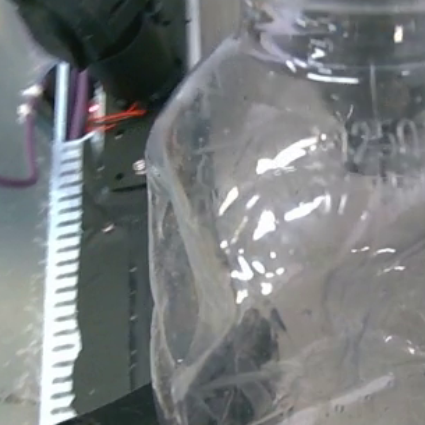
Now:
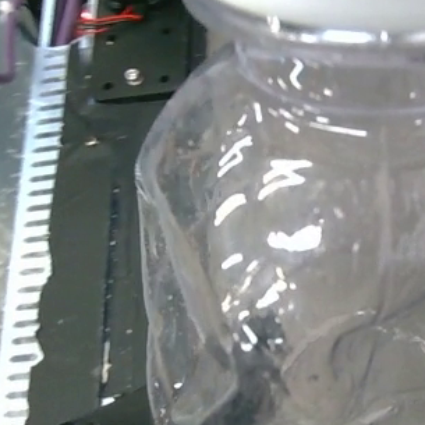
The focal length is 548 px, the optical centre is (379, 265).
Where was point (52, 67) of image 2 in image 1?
[68, 161]
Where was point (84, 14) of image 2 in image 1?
[91, 109]
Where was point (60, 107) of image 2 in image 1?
[78, 197]
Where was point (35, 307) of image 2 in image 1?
[69, 379]
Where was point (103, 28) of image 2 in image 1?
[112, 124]
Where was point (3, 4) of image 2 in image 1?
[21, 108]
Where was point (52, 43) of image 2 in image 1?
[66, 138]
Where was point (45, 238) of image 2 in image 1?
[73, 317]
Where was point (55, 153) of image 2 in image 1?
[76, 239]
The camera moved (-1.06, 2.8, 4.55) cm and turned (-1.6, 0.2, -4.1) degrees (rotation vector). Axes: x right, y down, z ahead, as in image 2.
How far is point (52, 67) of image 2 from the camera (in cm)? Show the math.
Same point in image 1: (68, 161)
Lens distortion: too large to triangulate
Depth by eye ≈ 38.9 cm
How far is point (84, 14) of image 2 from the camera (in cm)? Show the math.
Same point in image 1: (91, 109)
Lens distortion: too large to triangulate
Depth by eye ≈ 40.5 cm
